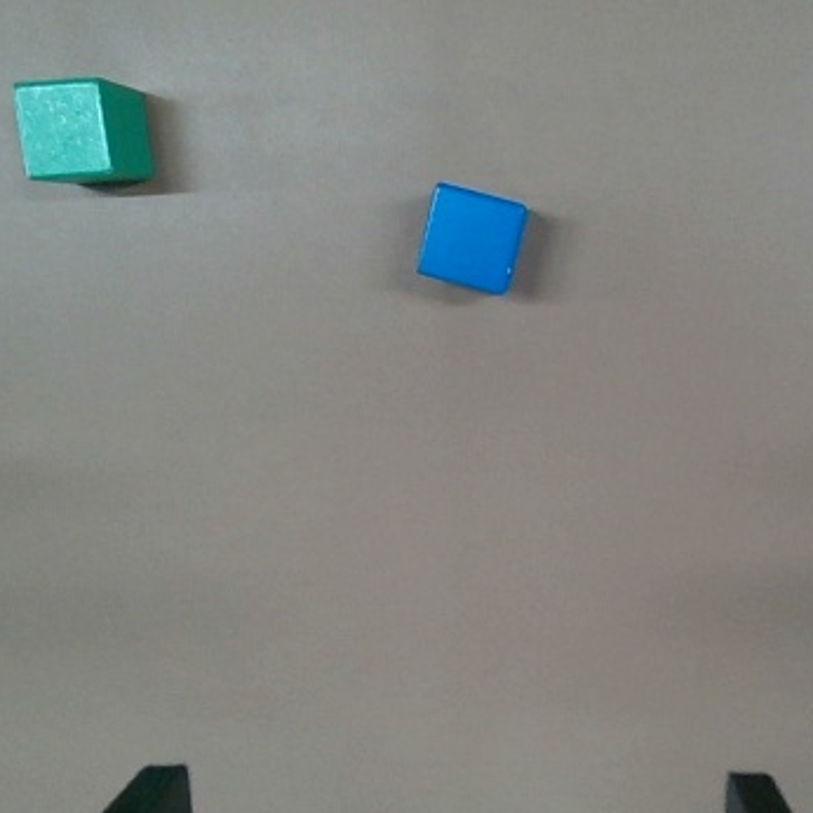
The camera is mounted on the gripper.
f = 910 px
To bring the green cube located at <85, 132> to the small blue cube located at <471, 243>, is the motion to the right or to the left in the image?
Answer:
right
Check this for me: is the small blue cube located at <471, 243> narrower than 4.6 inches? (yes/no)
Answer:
Yes
